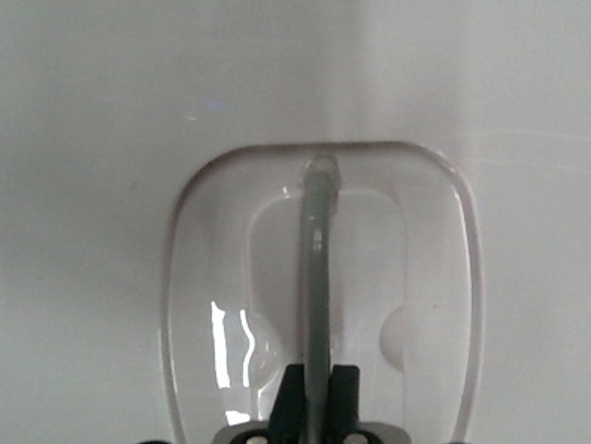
i need the depth for the spot at (x=194, y=48)
In centimetres, please. A rough figure will do. approximately 18 cm
What's the distance to the lid at (x=67, y=133) from the camera position? In centimetres, please. A rough figure will do. approximately 19 cm
Please tell me the depth of the thin handle at (x=318, y=269) as seen from the camera. In centimetres, please. A rough figure will do. approximately 17 cm
Which is nearer in depth, the spot at (x=24, y=361) or the spot at (x=578, y=20)? the spot at (x=578, y=20)
In three-dimensional space, how far apart are the spot at (x=284, y=196) and the thin handle at (x=318, y=269)? In centimetres, please. A rough figure will do. approximately 3 cm
